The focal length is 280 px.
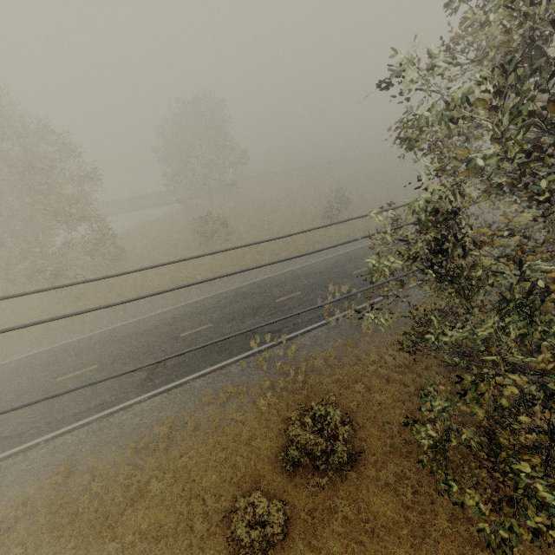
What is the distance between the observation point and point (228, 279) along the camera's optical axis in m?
25.0

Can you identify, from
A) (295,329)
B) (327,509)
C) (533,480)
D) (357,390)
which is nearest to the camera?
(533,480)

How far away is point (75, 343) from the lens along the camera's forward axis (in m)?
19.3

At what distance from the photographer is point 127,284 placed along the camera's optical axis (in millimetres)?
25359

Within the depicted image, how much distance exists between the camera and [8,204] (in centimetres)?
2038

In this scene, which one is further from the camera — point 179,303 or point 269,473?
point 179,303

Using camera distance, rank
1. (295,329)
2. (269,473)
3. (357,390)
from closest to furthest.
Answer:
(269,473) < (357,390) < (295,329)

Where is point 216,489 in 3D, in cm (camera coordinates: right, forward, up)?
(-263, 1193, -912)

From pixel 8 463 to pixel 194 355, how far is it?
31.6 feet

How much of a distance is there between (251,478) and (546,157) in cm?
1389

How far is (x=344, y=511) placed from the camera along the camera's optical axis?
11.0 m

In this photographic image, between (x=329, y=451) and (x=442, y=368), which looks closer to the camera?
(x=329, y=451)

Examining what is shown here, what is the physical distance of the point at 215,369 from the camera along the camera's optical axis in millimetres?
16906

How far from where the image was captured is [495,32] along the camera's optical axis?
19.0ft

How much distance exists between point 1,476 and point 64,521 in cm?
449

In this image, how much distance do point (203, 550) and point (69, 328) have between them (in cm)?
1759

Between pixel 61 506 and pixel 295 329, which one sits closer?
pixel 61 506

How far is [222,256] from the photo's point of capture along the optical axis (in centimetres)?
2850

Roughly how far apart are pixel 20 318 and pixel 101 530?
18815 millimetres

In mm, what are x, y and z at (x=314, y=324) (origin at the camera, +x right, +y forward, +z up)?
(2582, 19438, -3310)
